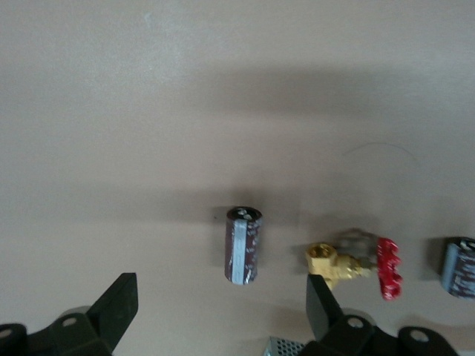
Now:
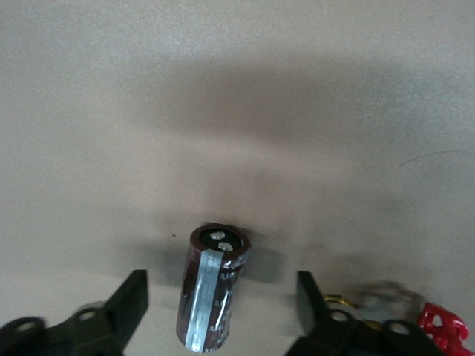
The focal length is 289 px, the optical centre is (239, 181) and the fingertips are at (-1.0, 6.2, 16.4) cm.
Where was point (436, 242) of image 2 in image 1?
[376, 200]
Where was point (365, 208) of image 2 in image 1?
[327, 183]
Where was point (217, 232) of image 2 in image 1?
[241, 210]
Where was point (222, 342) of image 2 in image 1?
[254, 276]
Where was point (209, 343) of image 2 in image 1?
[246, 277]
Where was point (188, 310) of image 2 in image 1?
[230, 257]
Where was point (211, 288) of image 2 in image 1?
[242, 241]
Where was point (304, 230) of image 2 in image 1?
[294, 202]
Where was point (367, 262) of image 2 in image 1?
[336, 217]
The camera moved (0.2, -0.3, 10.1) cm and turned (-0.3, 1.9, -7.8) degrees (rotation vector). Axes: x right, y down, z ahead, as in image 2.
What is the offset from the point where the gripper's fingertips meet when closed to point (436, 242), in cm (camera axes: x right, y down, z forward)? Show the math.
In image 1: (376, 200)
Lens distortion: small
Without the rotation = (376, 200) rotated by (0.3, -1.9, 7.8) degrees = (361, 216)
Shift in x = 361 - 436 = -75 px
Pixels from centre = 361 - 239 = 122 px
Depth = (focal length * move right - pixels from centre * move ahead) / shift = (289 * 0.2 - 122 * 10.1) / (-75) = (57.8 - 1232.2) / (-75) = -1174.4 / (-75) = 15.7 cm
Right of the camera = (x - centre x) * depth / focal length = (436 - 239) * 15.7 / 289 = 10.7 cm
Down from the camera = (y - centre y) * depth / focal length = (242 - 181) * 15.7 / 289 = 3.3 cm
Offset = (right, down, depth) - fingertips = (10.7, 3.3, 15.7) - (-1.0, 6.2, 16.4) = (11.7, -2.9, -0.7) cm
Is that point where the fingertips would close? no
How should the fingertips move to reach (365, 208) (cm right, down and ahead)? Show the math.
In image 1: (327, 183)
Lens distortion: small
Without the rotation = (327, 183) rotated by (0.3, -1.9, 7.8) degrees = (316, 193)
Shift in x = 316 - 365 = -49 px
Pixels from centre = 316 - 239 = 77 px
Depth = (focal length * move right - pixels from centre * move ahead) / shift = (289 * 0.2 - 77 * 10.1) / (-49) = (57.8 - 777.7) / (-49) = -719.9 / (-49) = 14.7 cm
Right of the camera = (x - centre x) * depth / focal length = (365 - 239) * 14.7 / 289 = 6.4 cm
Down from the camera = (y - centre y) * depth / focal length = (208 - 181) * 14.7 / 289 = 1.4 cm
Offset = (right, down, depth) - fingertips = (6.4, 1.4, 14.7) - (-1.0, 6.2, 16.4) = (7.4, -4.8, -1.7) cm
Is that point where the fingertips would close? no
